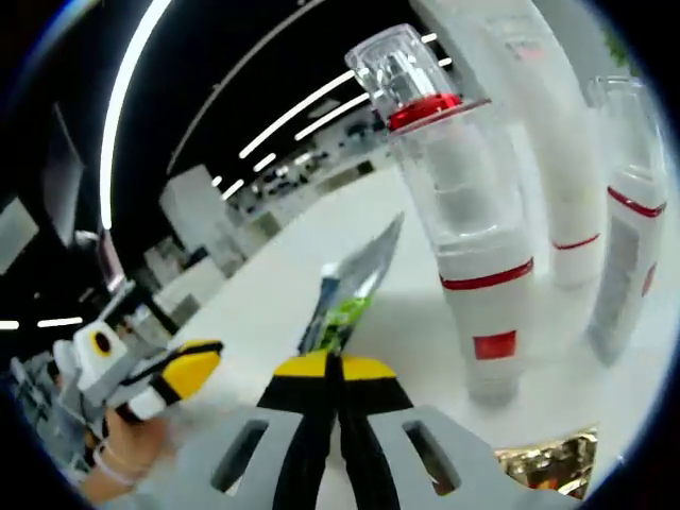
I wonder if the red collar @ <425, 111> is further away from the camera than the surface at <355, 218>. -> No.
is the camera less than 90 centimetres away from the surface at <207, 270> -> No.
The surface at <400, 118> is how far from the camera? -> 8.0 centimetres.
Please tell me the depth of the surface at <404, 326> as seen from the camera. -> 15.2 centimetres.
